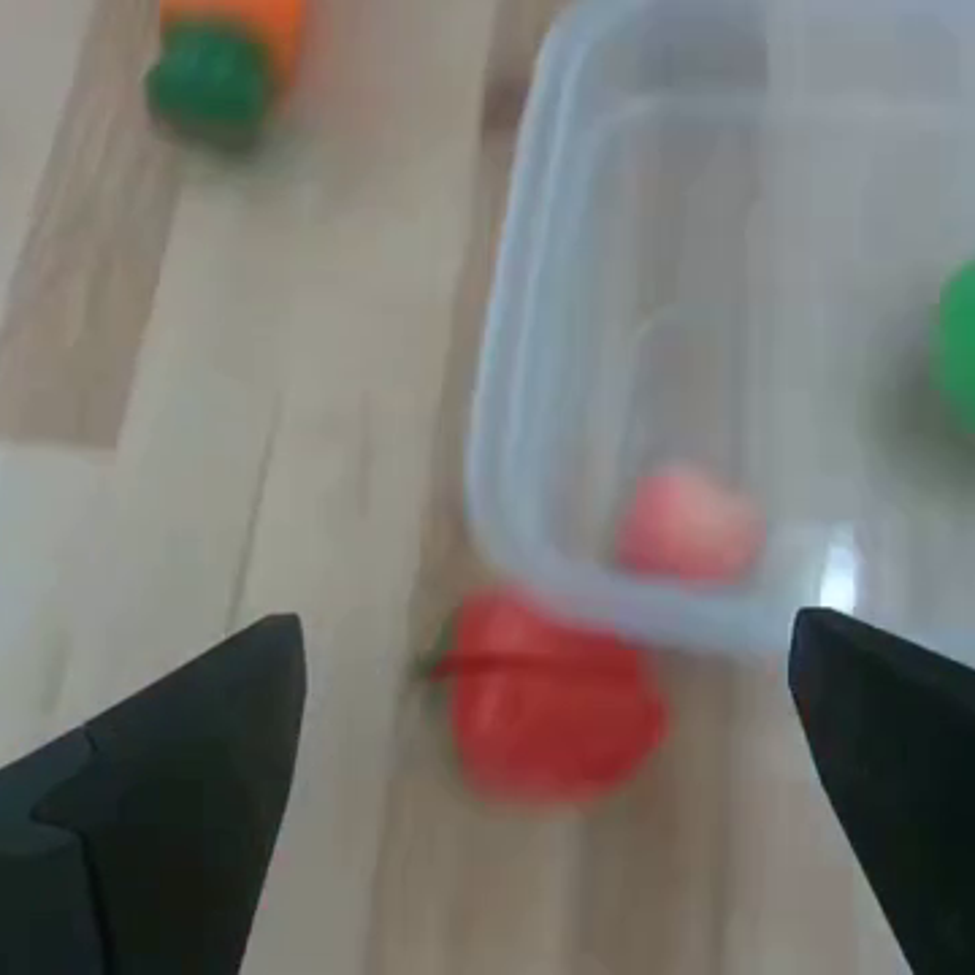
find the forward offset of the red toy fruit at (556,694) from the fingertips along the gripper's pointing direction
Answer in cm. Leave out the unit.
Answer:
4.9
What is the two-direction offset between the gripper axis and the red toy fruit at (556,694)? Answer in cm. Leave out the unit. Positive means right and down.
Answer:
0.7, 4.0
